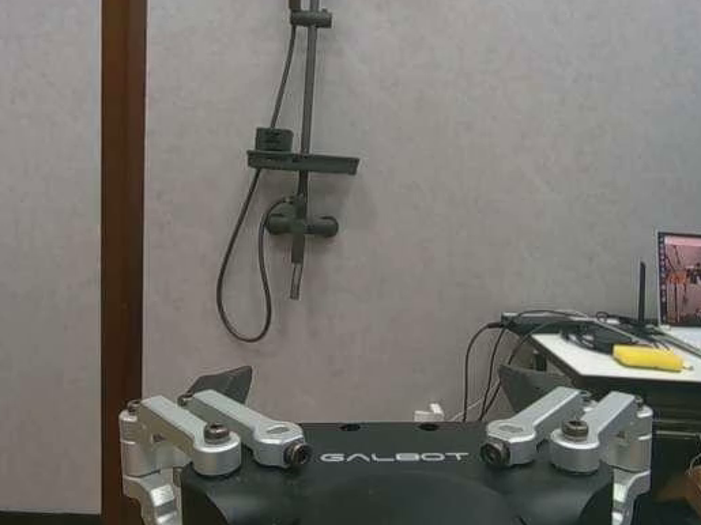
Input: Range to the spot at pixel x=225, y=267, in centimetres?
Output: 145.5 centimetres
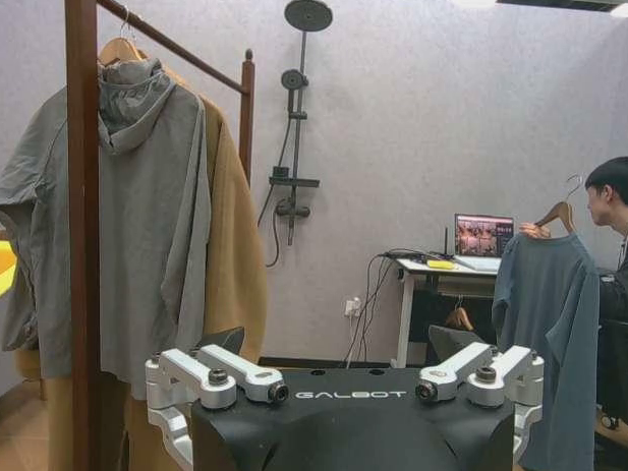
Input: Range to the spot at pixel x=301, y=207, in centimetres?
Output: 229.8 centimetres
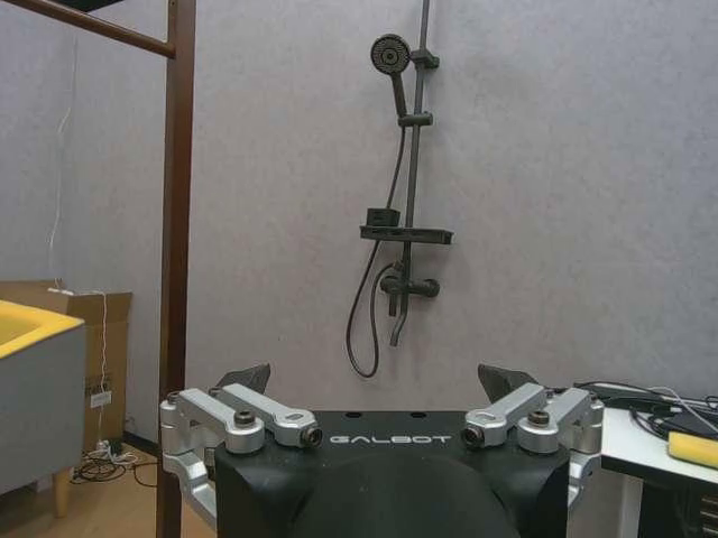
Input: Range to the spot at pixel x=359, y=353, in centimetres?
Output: 154.7 centimetres
